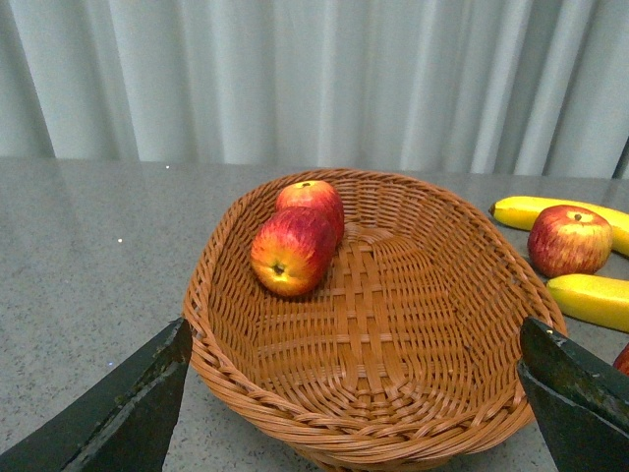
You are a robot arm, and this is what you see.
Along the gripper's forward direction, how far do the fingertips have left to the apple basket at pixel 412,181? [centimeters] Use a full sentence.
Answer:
The gripper's remaining advance to be level with the apple basket at pixel 412,181 is 32.2 cm.
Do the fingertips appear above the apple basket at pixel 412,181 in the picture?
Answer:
No.
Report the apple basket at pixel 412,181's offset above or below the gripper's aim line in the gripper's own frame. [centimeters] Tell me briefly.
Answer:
Go 8.6 cm down.
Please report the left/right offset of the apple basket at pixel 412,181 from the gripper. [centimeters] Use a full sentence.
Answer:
The left-right offset of the apple basket at pixel 412,181 with respect to the end effector is 9.8 cm to the right.
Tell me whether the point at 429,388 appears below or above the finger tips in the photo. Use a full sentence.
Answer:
The point at 429,388 appears below the finger tips in the photo.
